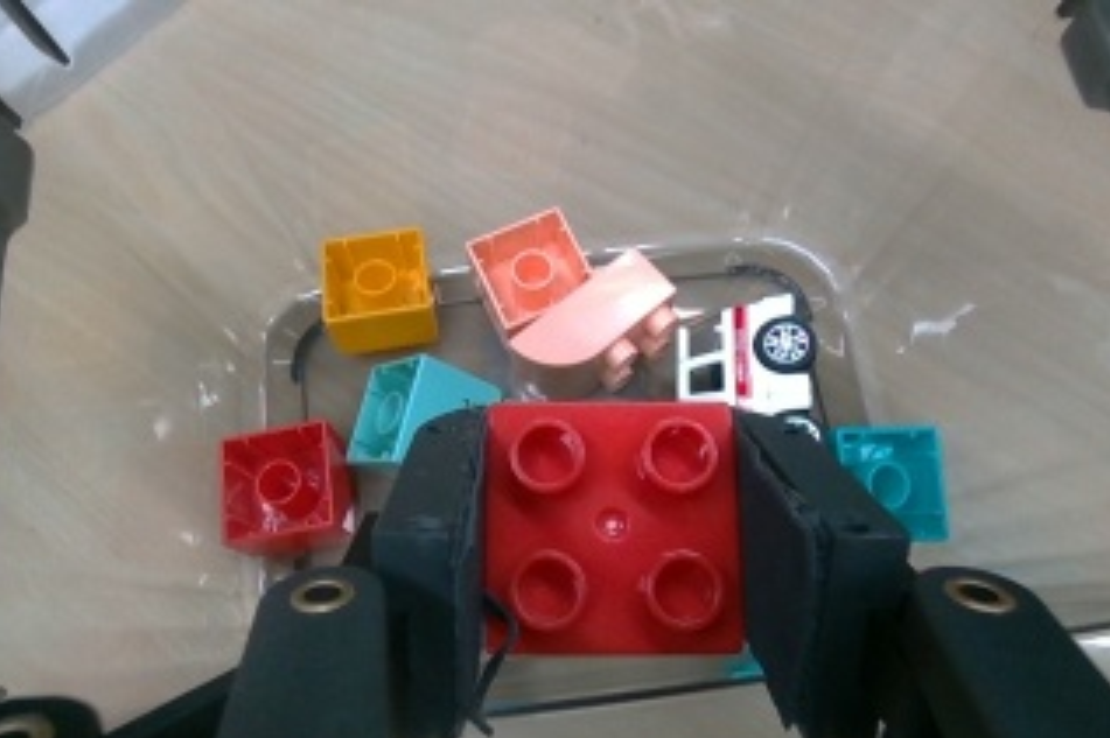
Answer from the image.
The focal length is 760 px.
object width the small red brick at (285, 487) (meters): 0.037
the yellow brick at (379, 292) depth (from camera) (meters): 0.232
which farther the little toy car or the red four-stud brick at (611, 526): little toy car
